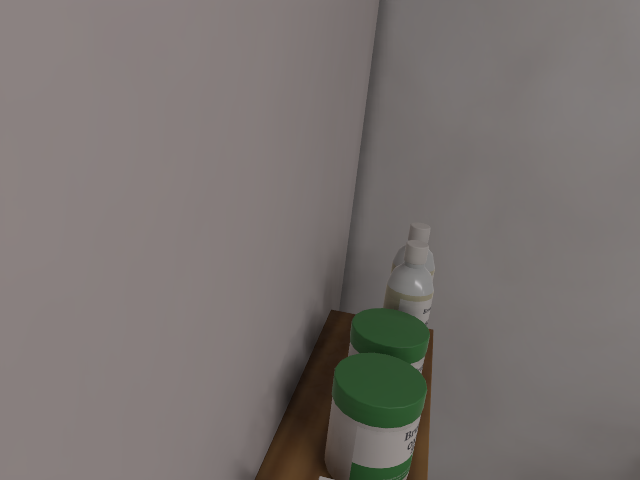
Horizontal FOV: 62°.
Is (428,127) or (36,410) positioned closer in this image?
(36,410)

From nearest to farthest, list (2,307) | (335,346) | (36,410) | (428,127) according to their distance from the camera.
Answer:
1. (2,307)
2. (36,410)
3. (335,346)
4. (428,127)

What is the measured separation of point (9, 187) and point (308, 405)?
70.6cm

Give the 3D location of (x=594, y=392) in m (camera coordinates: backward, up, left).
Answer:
(-1.237, -0.354, -0.636)

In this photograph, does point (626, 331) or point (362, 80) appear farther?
point (626, 331)

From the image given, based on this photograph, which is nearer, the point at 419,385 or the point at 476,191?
the point at 419,385

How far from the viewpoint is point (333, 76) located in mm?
748

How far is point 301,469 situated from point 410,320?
27.6cm

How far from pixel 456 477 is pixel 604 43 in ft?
3.54

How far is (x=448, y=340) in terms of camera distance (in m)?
1.27

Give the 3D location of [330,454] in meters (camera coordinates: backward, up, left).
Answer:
(-0.697, -0.280, -0.014)

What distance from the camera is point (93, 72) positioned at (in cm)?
23.1

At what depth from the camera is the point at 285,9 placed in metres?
0.48

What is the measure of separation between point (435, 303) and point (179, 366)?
3.111 ft

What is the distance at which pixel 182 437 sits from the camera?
1.352ft

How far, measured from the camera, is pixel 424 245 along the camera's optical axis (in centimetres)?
87.6

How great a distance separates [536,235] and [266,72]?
0.87 m

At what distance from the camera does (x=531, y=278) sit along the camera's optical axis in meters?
1.18

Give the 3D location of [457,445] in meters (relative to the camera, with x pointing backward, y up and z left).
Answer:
(-1.362, -0.525, -0.351)

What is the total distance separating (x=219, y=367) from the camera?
47.2 cm

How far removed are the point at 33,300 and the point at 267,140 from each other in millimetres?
309

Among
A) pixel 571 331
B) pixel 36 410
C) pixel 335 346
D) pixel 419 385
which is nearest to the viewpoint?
pixel 36 410

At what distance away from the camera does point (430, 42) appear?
3.531 ft
